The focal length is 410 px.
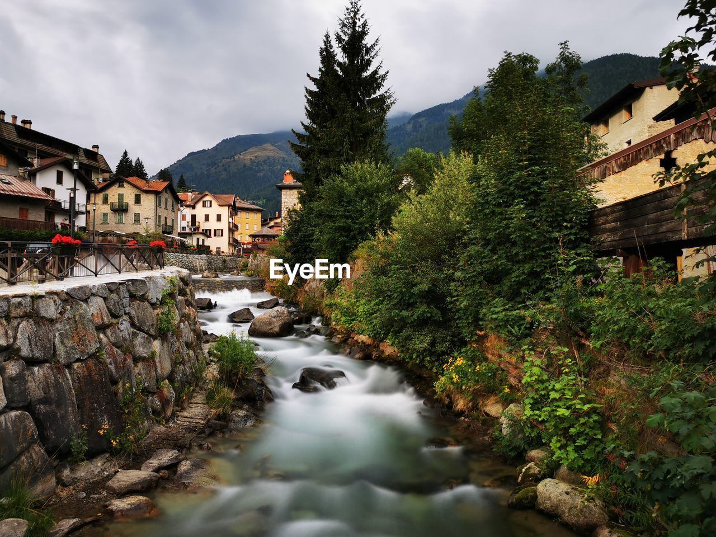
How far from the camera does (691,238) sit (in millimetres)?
8445

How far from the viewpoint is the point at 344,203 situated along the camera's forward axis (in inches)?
952

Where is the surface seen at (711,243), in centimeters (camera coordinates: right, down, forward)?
(714, -50, 837)

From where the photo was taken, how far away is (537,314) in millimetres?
9336

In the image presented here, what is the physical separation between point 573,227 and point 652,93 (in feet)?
80.2

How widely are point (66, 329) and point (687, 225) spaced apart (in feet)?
39.5

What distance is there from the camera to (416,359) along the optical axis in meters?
13.8

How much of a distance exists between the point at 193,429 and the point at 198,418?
0.58 meters

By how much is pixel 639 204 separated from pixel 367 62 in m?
26.3

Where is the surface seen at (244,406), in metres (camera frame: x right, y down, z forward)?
(-3.16, 3.84, 11.50)

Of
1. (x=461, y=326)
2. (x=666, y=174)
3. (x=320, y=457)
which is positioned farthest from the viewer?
(x=461, y=326)

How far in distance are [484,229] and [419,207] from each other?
544cm

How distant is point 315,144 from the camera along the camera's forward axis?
3106cm

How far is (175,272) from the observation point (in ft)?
50.4

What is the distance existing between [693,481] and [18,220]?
46511 mm

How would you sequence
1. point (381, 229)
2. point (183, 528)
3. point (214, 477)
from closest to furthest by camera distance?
point (183, 528), point (214, 477), point (381, 229)

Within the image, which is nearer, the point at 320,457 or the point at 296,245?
the point at 320,457

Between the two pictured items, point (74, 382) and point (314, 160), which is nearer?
point (74, 382)

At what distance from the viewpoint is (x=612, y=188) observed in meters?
14.4

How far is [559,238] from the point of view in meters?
10.4

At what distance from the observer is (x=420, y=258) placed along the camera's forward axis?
1500 cm

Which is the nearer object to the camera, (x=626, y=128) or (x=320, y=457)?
(x=320, y=457)

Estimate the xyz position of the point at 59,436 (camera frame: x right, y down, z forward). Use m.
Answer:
(-4.77, 2.69, 6.62)
